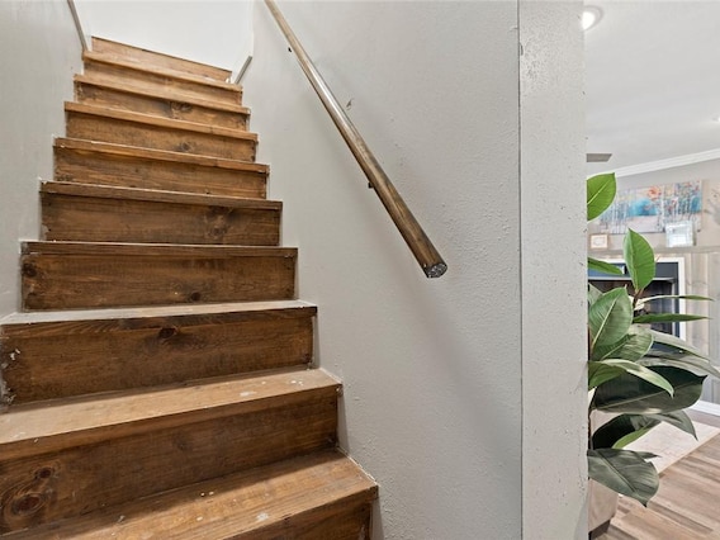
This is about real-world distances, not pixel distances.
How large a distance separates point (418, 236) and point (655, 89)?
2826 mm

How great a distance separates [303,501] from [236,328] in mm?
531

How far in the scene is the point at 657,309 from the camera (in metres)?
3.95

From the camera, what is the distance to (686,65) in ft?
7.09

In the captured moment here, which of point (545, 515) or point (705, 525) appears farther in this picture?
point (705, 525)

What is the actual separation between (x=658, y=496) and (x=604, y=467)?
1.94 metres

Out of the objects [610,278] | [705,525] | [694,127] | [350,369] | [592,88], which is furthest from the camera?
[610,278]

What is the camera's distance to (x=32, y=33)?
1218mm

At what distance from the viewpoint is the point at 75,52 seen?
187cm

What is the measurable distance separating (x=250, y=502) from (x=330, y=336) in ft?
1.60

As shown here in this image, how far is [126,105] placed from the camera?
6.43ft

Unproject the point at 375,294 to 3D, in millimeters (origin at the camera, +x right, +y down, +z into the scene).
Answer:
(42, 63, 982)

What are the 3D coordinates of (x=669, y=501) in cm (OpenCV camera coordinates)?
(164, 123, 196)

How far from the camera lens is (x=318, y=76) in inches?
45.8

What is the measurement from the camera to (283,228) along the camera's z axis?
1617mm

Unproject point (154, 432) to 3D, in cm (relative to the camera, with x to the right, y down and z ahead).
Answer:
(-49, 39, 93)

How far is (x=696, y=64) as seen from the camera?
2147 millimetres

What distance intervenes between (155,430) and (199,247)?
581mm

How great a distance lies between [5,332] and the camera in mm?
922

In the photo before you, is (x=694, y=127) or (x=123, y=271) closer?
(x=123, y=271)

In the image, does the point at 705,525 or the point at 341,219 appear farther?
the point at 705,525

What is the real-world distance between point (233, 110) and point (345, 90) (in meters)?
1.28

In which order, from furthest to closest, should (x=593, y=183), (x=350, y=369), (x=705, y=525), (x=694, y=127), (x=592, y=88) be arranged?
(x=694, y=127) → (x=592, y=88) → (x=705, y=525) → (x=350, y=369) → (x=593, y=183)
